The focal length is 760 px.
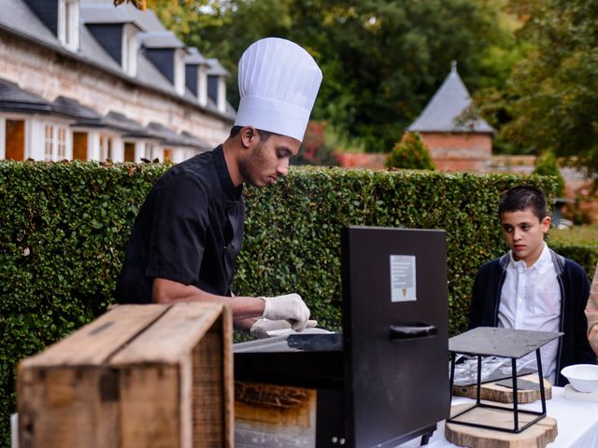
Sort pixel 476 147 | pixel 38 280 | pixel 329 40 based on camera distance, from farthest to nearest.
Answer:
pixel 329 40, pixel 476 147, pixel 38 280

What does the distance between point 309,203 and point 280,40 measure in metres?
3.22

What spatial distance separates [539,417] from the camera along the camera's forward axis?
2381mm

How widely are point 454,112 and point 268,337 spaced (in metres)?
33.1

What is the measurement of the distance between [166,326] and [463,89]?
3578 centimetres

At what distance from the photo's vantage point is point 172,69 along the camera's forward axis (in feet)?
81.1

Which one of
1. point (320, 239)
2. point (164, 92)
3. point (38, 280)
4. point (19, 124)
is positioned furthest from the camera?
point (164, 92)

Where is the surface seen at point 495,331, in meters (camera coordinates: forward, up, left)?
(2.55, -0.36, -0.66)

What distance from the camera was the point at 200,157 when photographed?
8.18 feet

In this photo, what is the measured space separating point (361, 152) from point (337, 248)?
2868cm

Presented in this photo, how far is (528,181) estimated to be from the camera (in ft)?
22.8

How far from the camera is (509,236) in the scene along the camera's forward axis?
12.4ft

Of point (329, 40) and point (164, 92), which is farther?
point (329, 40)

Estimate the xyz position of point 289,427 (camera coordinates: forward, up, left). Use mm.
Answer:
(1876, -507, 24)

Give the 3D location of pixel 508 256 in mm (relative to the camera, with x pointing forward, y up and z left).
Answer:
(3885, -166, -1079)

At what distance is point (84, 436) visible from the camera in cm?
122

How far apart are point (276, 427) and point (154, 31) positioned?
26.1 metres

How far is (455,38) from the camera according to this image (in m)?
43.0

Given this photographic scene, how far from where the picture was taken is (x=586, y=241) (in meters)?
8.71

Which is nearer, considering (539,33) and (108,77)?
(539,33)

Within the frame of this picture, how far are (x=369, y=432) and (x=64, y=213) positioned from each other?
364 centimetres

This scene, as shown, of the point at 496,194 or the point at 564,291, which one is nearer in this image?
the point at 564,291

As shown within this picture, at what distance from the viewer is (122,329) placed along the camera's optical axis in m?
1.42
